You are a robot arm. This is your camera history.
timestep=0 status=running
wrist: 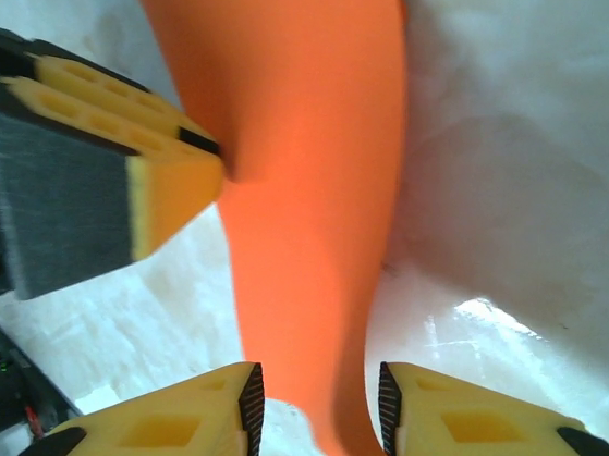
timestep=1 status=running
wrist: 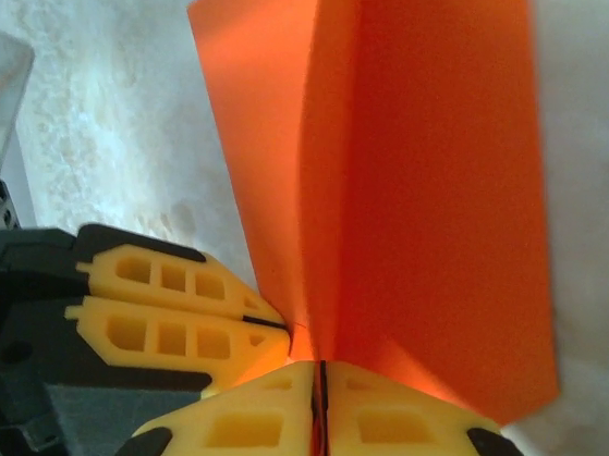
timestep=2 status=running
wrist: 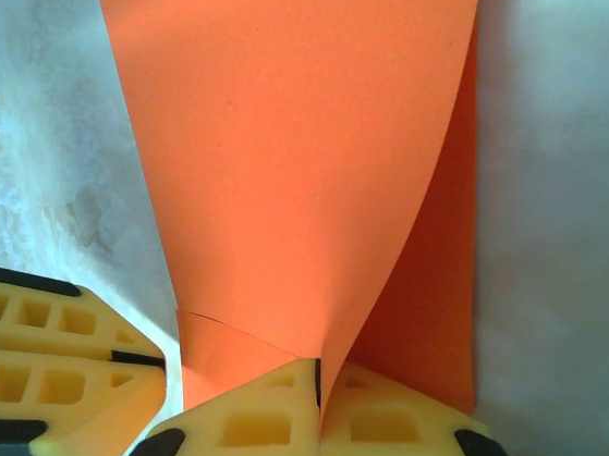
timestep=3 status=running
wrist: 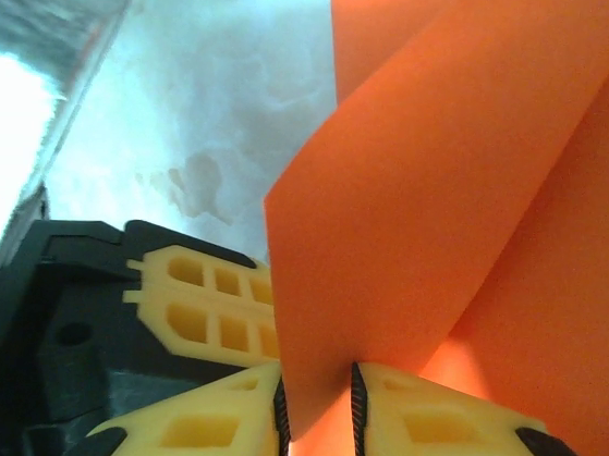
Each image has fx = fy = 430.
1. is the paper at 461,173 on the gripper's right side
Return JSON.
{"value": true}
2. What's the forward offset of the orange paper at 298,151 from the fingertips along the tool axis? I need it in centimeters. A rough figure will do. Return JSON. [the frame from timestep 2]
{"value_cm": 2}
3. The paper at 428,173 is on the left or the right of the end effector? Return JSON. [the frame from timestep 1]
{"value": "right"}
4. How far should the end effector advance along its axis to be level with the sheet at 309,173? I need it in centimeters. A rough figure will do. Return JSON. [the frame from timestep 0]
{"value_cm": 6}
